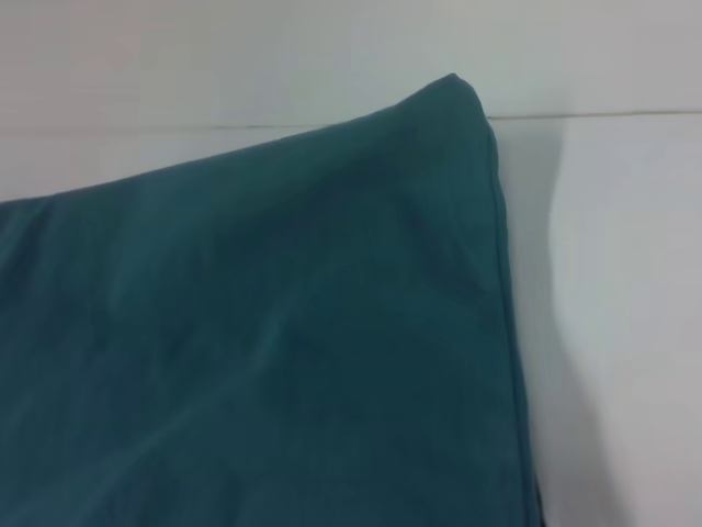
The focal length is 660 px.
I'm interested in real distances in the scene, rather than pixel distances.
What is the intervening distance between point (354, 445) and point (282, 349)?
54 mm

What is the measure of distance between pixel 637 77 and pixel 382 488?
0.226m

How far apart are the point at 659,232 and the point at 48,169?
33.8cm

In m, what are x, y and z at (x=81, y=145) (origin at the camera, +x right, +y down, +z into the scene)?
(-0.168, -0.073, 0.408)

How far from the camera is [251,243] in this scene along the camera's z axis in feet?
1.039

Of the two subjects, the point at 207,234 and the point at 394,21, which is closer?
the point at 207,234

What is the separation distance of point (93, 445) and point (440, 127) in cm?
21.2

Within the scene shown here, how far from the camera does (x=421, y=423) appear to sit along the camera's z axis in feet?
0.821

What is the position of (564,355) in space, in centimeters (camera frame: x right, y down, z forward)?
(7.9, 3.4, 25.4)

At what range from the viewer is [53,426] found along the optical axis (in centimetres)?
29.6

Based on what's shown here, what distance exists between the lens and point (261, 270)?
12.23 inches

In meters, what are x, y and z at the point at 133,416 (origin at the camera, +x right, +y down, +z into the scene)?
(-0.096, 0.065, 0.288)

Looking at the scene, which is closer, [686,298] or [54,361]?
[686,298]

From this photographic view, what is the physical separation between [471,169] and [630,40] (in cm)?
11.2

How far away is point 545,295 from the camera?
270mm

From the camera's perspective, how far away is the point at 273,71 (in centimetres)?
39.8

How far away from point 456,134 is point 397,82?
6.4 cm

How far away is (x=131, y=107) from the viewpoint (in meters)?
0.416

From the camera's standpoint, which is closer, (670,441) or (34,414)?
(670,441)

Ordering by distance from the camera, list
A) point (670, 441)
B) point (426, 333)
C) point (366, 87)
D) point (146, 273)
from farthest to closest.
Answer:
point (366, 87), point (146, 273), point (426, 333), point (670, 441)

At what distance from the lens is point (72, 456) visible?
0.286m

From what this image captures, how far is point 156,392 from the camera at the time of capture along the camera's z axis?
29.1 centimetres

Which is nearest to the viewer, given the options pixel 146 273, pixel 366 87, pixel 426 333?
pixel 426 333
